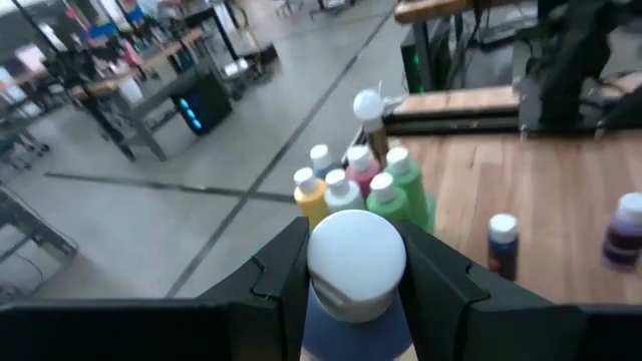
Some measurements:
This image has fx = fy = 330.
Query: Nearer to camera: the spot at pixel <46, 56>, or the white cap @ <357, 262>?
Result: That's the white cap @ <357, 262>.
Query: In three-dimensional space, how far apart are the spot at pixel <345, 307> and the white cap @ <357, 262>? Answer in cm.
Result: Roughly 1.2 centimeters in a straight line.
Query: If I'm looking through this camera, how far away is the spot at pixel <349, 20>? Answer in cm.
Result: 493.6 centimeters from the camera.
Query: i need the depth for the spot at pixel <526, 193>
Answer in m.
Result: It's 0.499 meters away.
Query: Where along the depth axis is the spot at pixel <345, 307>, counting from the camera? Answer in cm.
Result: The depth is 8.5 centimeters.
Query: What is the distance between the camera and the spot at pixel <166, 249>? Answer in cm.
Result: About 217.7 centimeters from the camera.
